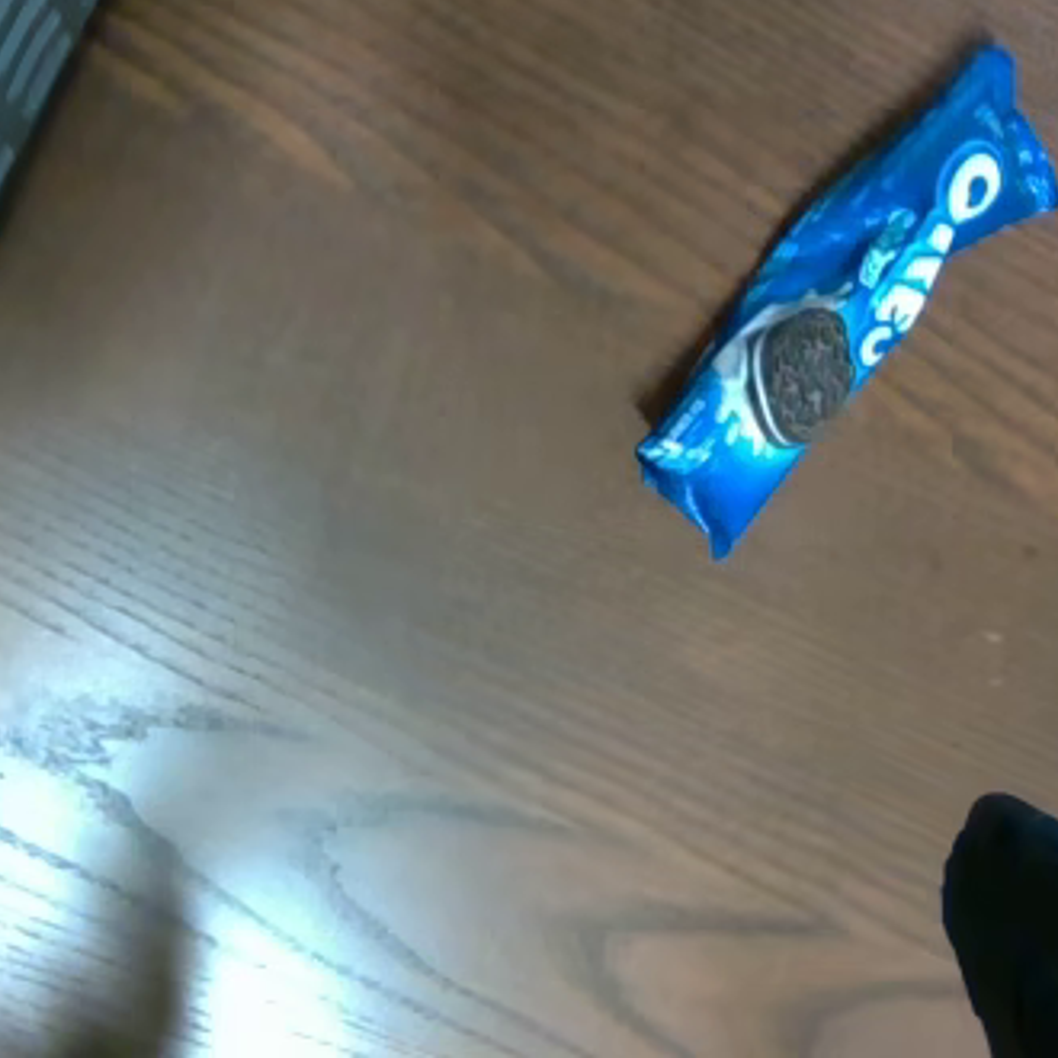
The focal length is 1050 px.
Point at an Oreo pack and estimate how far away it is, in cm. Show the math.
Location: (957, 181)
Edges: (662, 491), (1020, 115)
Size in pixels = sqrt((1020 - 662)^2 + (491 - 115)^2) = 519 px
Physical size: about 17.7 cm
Distance from the camera = focal length * physical size / size in pixels = 1050 * 17.7 / 519 = 35.8 cm
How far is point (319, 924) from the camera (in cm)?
37.9
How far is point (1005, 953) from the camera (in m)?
0.09
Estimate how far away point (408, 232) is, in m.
0.36
